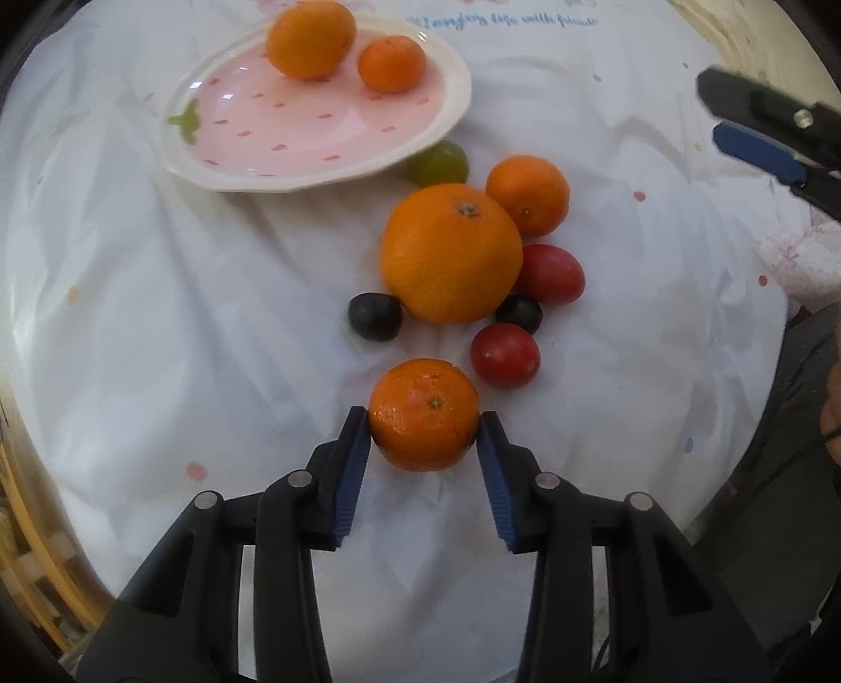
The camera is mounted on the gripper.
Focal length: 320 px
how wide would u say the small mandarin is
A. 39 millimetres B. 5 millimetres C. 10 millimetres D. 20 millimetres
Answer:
A
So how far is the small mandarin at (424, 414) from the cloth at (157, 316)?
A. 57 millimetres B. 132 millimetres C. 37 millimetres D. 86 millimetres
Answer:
B
